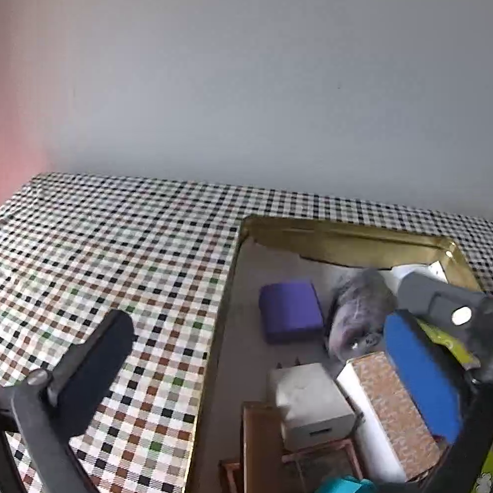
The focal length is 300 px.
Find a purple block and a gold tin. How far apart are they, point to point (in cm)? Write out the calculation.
Purple block: pixel (292, 311), depth ≈ 18.9 cm
Gold tin: pixel (346, 242), depth ≈ 24.9 cm
Gap across the image ≈ 6.7 cm
Depth gap = 24.9 - 18.9 = 6.0 cm
Distance = √(gap across the image² + depth gap²) = √(6.7² + 6.0²) = 9.0 cm
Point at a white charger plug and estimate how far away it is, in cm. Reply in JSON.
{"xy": [314, 403], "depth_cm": 13.1}
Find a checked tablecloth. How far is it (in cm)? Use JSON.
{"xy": [93, 259], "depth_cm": 25.0}
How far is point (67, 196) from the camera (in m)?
0.33
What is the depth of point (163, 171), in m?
0.40
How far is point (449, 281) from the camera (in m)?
0.22
